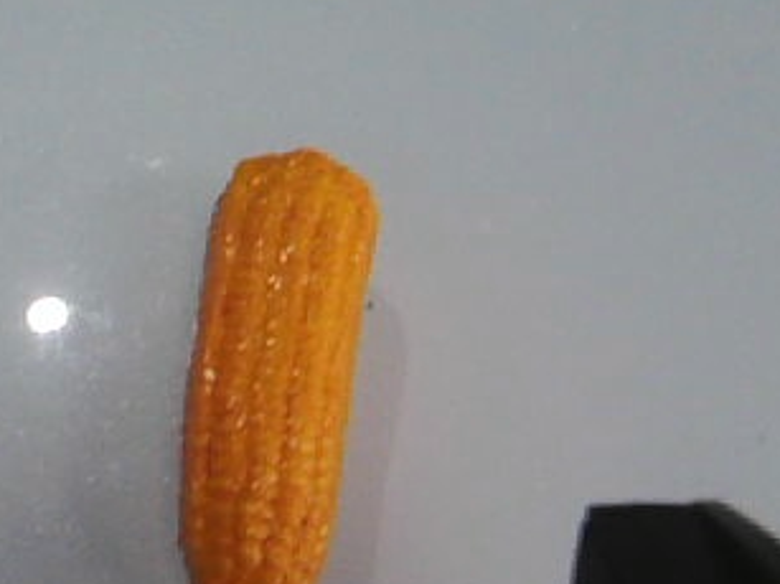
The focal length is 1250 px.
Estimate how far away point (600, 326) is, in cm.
35.8
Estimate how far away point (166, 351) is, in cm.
35.6
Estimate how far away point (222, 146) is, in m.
0.398
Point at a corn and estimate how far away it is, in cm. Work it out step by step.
Pixel: (295, 217)
Edges: (191, 386), (349, 408)
Apparent size = √((349 - 191)² + (408 - 386)²) = 160 px
Physical size ≈ 4.0 cm
Depth = focal length × physical size / apparent size = 1250 × 4.0 / 160 = 31.2 cm
